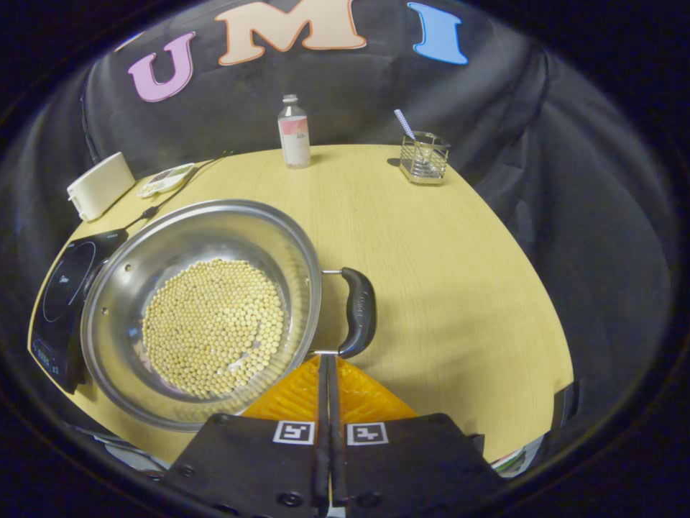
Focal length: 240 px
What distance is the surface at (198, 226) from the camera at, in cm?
Roughly 25.1 centimetres
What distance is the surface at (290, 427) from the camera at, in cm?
Roughly 5.9 centimetres
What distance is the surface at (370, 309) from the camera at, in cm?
Roughly 16.0 centimetres
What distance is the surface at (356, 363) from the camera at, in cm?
Roughly 19.8 centimetres
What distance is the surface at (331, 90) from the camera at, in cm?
Roughly 45.3 centimetres
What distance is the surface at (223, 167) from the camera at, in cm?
Roughly 51.6 centimetres
